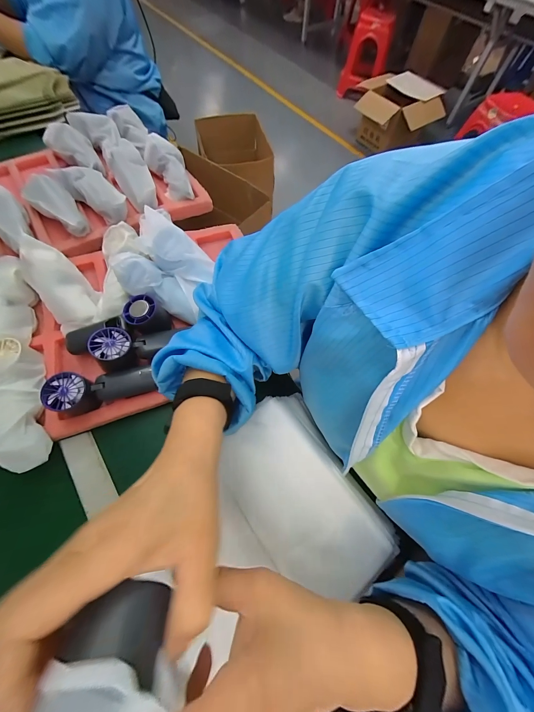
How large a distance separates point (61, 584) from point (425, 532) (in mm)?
274

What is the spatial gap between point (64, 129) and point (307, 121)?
7.590ft

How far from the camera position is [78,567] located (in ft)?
0.409

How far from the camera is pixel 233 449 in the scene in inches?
12.83

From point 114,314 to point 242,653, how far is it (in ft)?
1.380

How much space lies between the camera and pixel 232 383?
0.883 ft

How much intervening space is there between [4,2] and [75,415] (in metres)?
1.383

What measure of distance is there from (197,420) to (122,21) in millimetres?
1275

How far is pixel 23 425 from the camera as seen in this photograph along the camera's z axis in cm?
33.1

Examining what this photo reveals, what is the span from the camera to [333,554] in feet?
0.966

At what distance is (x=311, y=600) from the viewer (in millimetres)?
175

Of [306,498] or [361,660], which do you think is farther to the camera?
[306,498]

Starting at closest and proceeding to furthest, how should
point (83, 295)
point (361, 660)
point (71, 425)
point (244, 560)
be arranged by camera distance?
point (361, 660), point (244, 560), point (71, 425), point (83, 295)

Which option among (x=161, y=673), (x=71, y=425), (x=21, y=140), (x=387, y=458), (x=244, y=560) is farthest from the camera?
(x=21, y=140)

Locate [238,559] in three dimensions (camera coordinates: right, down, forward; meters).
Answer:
(-0.033, 0.241, 0.305)

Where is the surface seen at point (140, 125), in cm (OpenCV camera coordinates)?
(-29.4, -53.7, 59.9)

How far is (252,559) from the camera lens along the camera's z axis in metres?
0.304

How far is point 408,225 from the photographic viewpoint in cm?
16.7

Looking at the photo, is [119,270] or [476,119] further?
[476,119]

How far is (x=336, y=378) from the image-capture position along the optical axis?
24.7 centimetres

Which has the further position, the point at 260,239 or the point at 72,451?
the point at 72,451

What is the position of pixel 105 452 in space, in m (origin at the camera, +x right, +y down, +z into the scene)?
(-0.235, 0.141, 0.374)

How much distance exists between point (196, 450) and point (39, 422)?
32.4cm
